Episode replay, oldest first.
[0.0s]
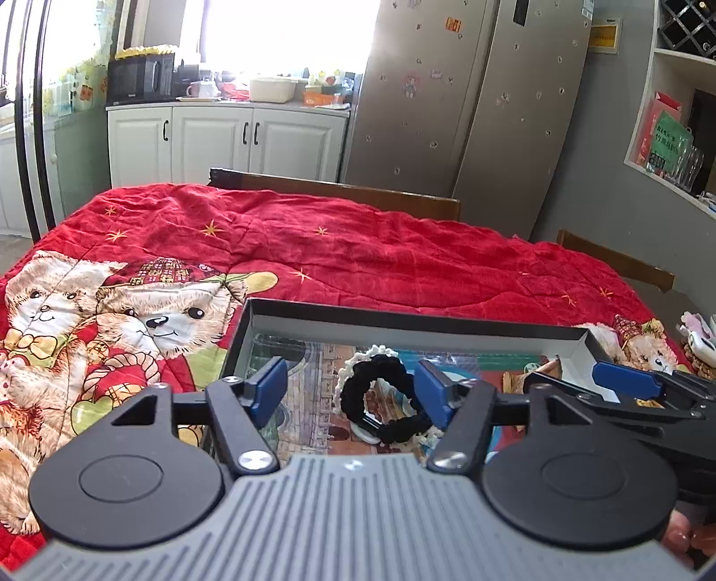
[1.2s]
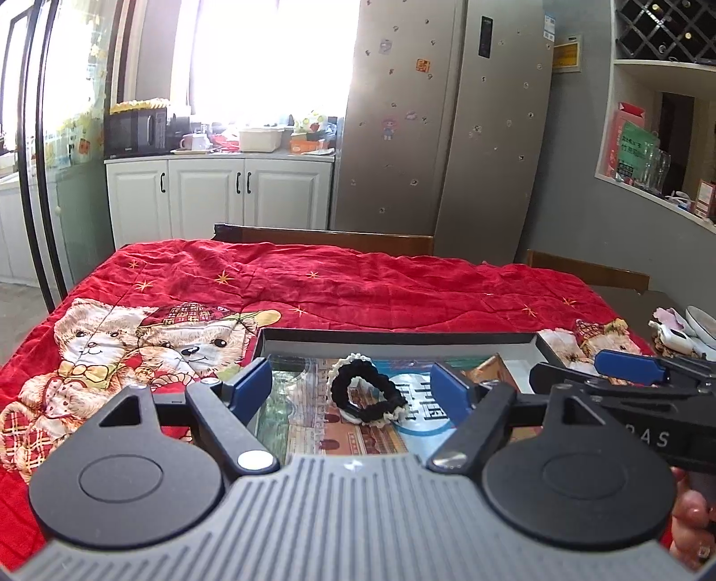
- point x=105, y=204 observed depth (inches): 64.8
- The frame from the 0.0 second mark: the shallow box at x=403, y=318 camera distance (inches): 9.8
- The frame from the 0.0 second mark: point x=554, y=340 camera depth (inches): 10.8
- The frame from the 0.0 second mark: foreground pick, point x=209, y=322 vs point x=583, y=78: point x=209, y=322
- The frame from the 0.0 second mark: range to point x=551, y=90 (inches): 41.0
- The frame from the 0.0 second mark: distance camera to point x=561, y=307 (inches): 14.5
